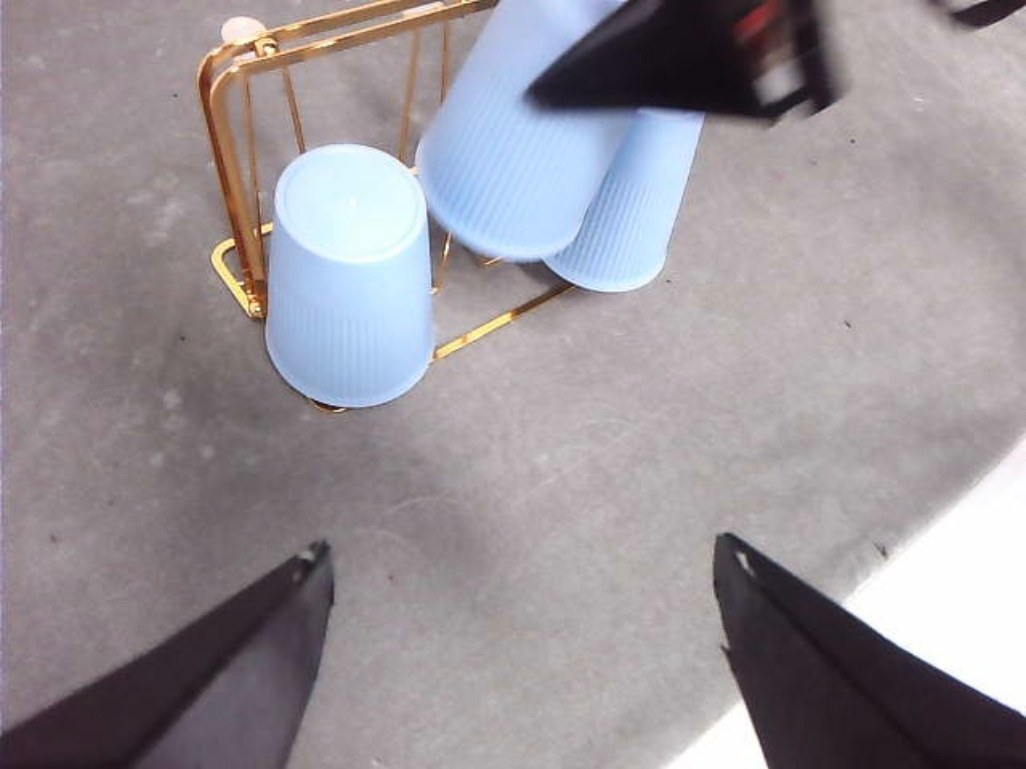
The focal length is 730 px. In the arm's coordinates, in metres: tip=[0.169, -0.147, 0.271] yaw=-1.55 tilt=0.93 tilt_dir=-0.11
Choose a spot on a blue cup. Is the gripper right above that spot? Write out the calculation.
Blue cup: at (350, 332)
Spot straight below the gripper: (436, 743)
Error right in the picture ≈ -0.052 m
Error up in the picture ≈ 0.142 m
Picture right, in the arm's axes = (cos(yaw), sin(yaw)) = (cos(-1.55), sin(-1.55)) = (0.021, -1.000)
Picture up, in the arm's axes = (-sin(yaw), cos(yaw)) = (1.000, 0.021)
Move = error right × picture right + error up × picture up = -0.052 × (0.021, -1.000) + 0.142 × (1.000, 0.021) = (0.141, 0.055) m
New position = tip + move = (0.169, -0.147) + (0.141, 0.055) = (0.310, -0.092) m
Distance to move = √(0.141² + 0.055²) = 0.151 m
Lined up (within 0.02 m)? 0.151 ≥ 0.02, so no
